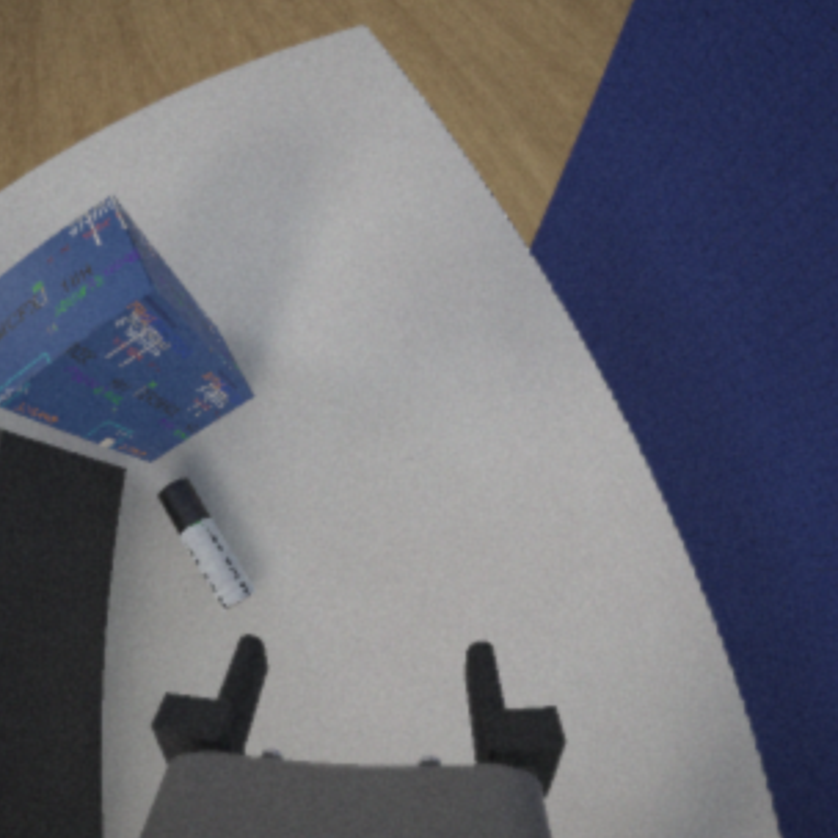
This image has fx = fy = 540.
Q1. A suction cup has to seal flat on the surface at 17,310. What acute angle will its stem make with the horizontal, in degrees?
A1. About 90°

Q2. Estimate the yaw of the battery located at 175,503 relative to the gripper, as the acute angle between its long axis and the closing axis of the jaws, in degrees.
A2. About 55°

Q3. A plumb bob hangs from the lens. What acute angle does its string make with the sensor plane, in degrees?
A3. About 77°

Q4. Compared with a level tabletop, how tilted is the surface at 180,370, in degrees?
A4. About 90°

